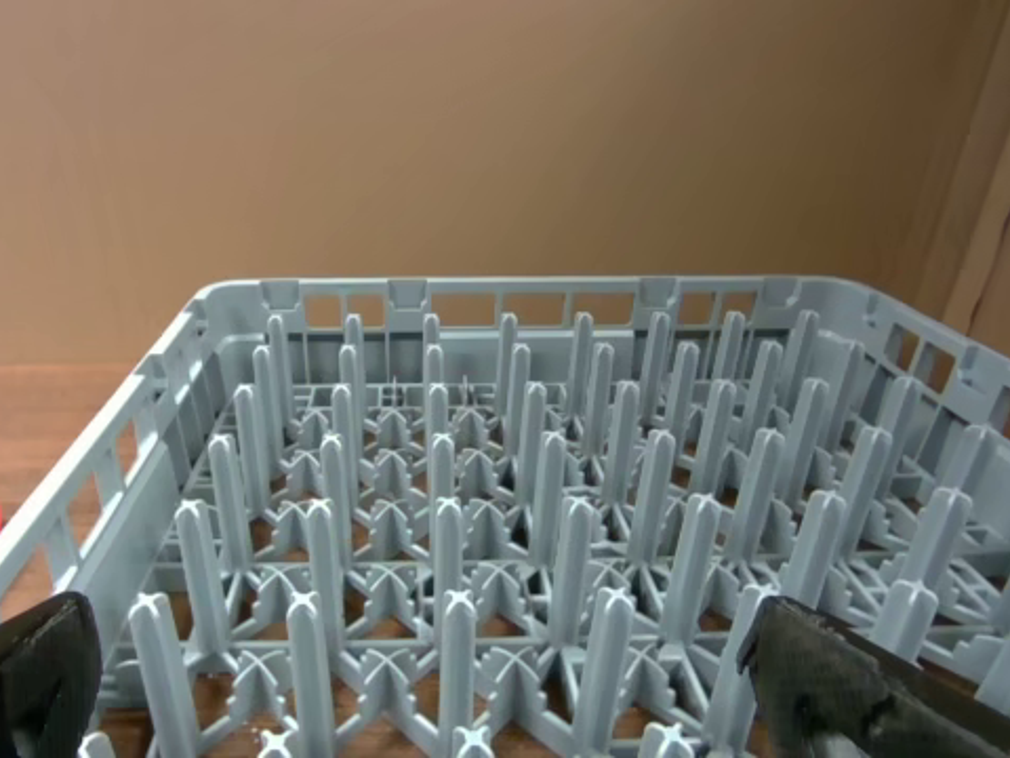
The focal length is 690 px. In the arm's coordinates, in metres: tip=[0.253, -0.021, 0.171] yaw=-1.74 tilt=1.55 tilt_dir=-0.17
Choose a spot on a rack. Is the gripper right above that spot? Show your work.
Rack: pixel (558, 464)
Where the gripper would land: below the picture
Gap right in the picture ≈ 0.069 m
Gap up in the picture ≈ 0.236 m
Picture right, in the arm's axes = (cos(yaw), sin(yaw)) = (cos(-1.74), sin(-1.74)) = (-0.168, -0.986)
Picture up, in the arm's axes = (-sin(yaw), cos(yaw)) = (0.986, -0.168)
Move = gap right * picture right + gap up * picture up = 0.069 * (-0.168, -0.986) + 0.236 * (0.986, -0.168) = (0.221, -0.108) m
New position = tip + move = (0.253, -0.021) + (0.221, -0.108) = (0.474, -0.129) m
Length of the move = sqrt(0.221^2 + (-0.108)^2) = 0.246 m
Lined up (within 0.02 m)? 0.246 >= 0.02, so no
